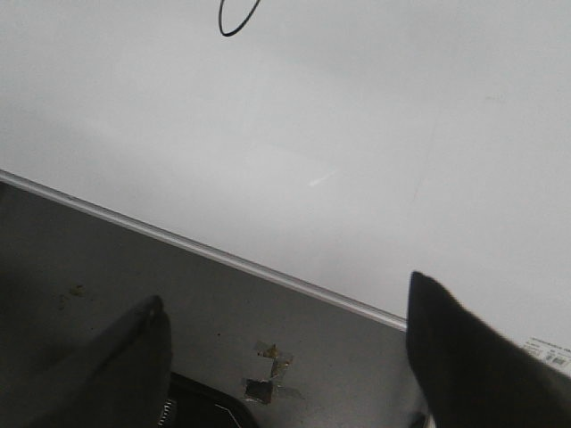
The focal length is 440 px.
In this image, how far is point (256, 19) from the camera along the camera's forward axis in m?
0.332

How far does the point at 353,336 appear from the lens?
113.6 centimetres

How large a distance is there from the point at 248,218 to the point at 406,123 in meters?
0.184

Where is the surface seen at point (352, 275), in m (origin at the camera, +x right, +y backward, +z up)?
(0.071, -0.448, -0.073)

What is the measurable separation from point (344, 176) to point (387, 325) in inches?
7.30

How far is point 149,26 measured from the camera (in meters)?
0.361

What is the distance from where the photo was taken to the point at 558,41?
281mm

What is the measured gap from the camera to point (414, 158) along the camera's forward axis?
35.6 cm

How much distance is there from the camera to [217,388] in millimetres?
1094

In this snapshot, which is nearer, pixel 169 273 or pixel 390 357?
pixel 390 357

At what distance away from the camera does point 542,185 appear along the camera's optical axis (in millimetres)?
337

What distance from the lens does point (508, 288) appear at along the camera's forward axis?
40.0 centimetres

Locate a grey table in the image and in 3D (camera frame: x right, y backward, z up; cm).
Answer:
(106,268), at (-47.7, -119.8, -17.6)

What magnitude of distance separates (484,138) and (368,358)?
2.970 feet

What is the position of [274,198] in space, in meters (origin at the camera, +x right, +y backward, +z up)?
(-0.008, -0.423, 0.005)

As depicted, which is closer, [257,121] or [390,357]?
[257,121]

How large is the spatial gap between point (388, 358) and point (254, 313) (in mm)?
359

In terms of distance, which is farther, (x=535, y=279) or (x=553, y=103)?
(x=535, y=279)
